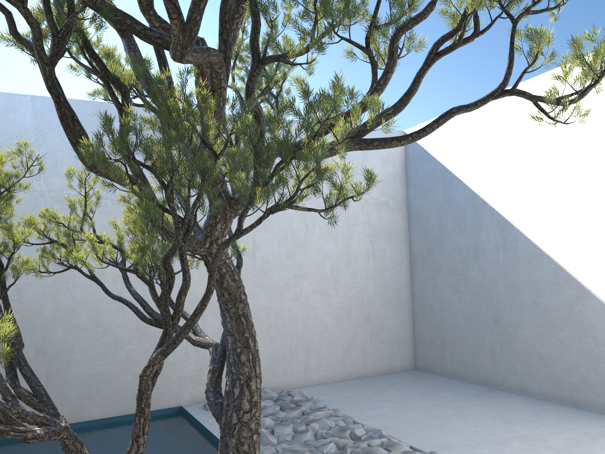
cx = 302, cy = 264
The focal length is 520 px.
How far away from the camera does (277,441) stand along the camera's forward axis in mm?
3694

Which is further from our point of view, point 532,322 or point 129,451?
point 532,322

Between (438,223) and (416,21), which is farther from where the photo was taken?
(438,223)

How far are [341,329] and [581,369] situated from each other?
2308 millimetres

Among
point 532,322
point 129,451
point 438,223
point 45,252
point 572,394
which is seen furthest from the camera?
point 438,223

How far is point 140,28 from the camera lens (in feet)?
4.19

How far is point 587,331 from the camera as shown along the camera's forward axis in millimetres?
4106

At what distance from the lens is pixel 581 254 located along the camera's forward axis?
13.5ft

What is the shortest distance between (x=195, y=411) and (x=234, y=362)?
2.82 m

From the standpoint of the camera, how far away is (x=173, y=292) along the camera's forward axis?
4.81 metres

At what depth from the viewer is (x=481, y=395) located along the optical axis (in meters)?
4.70

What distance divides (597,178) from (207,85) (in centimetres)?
343

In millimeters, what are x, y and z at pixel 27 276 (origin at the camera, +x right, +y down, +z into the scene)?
(-2256, 98, 4286)

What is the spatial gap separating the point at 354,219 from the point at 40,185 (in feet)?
10.1

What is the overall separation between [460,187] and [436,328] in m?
1.53

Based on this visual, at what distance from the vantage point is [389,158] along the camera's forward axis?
5.95 meters

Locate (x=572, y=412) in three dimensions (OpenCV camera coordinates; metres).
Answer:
(2.10, 1.15, 4.07)

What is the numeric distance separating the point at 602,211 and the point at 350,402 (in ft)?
8.40

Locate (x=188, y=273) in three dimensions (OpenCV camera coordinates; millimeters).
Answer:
(-327, 26, 1501)

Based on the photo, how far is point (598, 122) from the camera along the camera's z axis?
13.0ft

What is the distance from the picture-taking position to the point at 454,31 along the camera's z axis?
1499 mm

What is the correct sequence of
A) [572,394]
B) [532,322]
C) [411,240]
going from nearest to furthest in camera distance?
[572,394], [532,322], [411,240]

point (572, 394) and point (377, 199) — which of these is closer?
point (572, 394)
